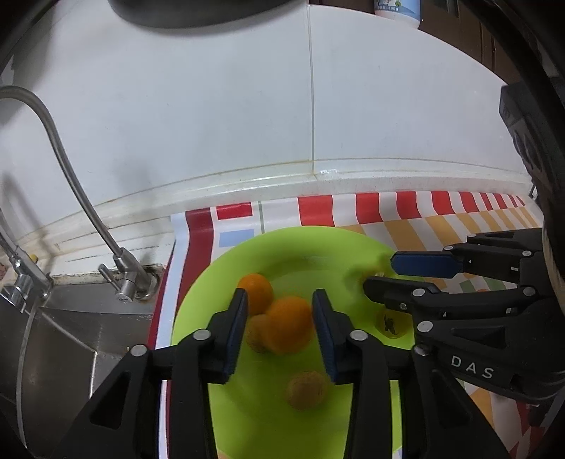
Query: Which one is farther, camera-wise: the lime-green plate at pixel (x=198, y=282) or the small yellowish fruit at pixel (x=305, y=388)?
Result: the lime-green plate
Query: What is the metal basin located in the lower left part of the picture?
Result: A sink
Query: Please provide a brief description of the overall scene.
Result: The view shows a kitchen counter with a patterned, multicoloured covering beside a metal sink. A round green plate holding several pieces of fruit rests on the counter, with black gripper fingers in front of it. A black robotic arm is visible on the right, and a white wall stands behind the counter.
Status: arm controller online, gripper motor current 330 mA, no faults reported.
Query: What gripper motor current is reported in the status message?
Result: 330 mA
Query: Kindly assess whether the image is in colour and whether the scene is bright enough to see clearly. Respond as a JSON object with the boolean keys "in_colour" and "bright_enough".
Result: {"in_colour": true, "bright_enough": true}
